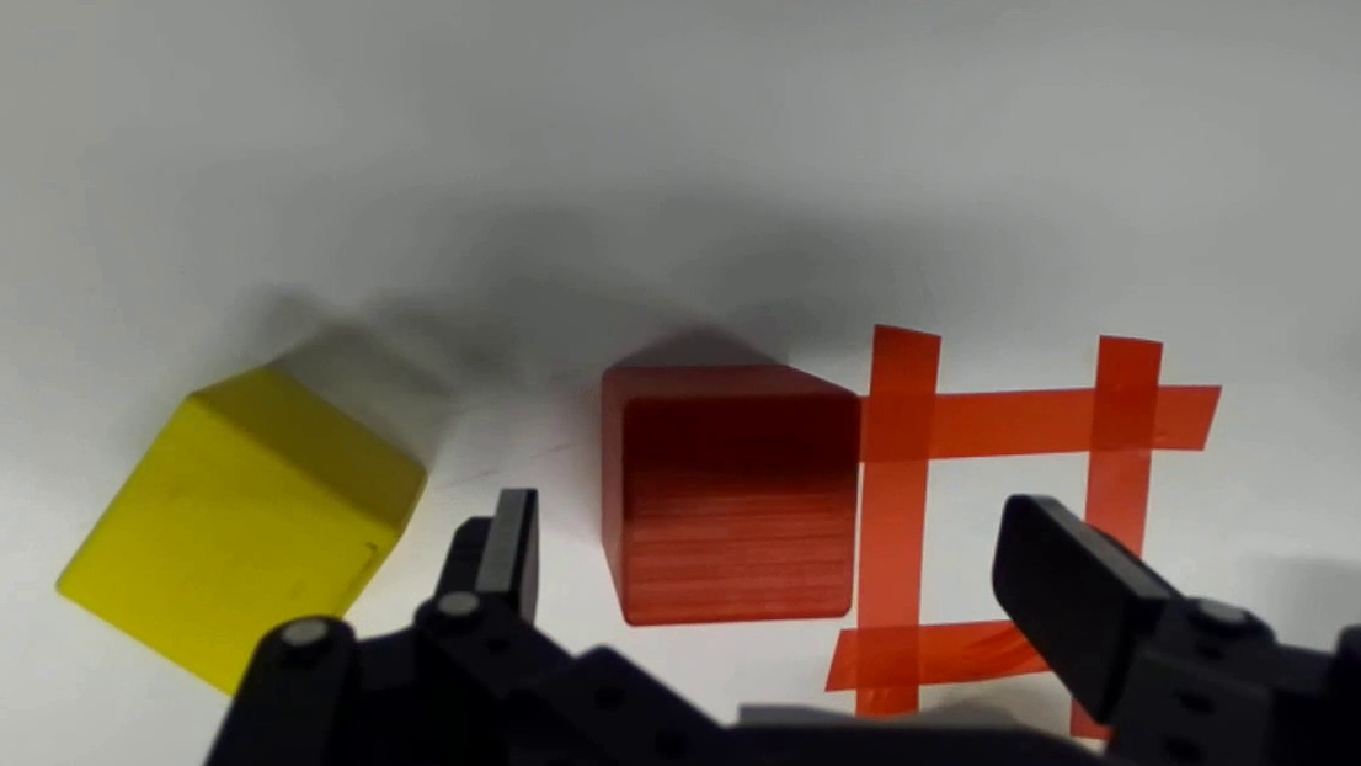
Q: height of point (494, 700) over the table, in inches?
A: 4.9 inches
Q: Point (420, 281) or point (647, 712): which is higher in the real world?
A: point (647, 712)
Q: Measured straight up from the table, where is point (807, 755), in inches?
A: 5.7 inches
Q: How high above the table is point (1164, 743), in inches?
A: 5.6 inches
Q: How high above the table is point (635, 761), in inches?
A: 5.6 inches
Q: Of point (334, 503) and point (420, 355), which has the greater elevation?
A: point (334, 503)
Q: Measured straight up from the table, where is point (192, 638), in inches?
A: 2.0 inches
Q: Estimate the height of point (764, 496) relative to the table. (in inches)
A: 2.1 inches
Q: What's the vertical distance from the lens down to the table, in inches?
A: 8.4 inches
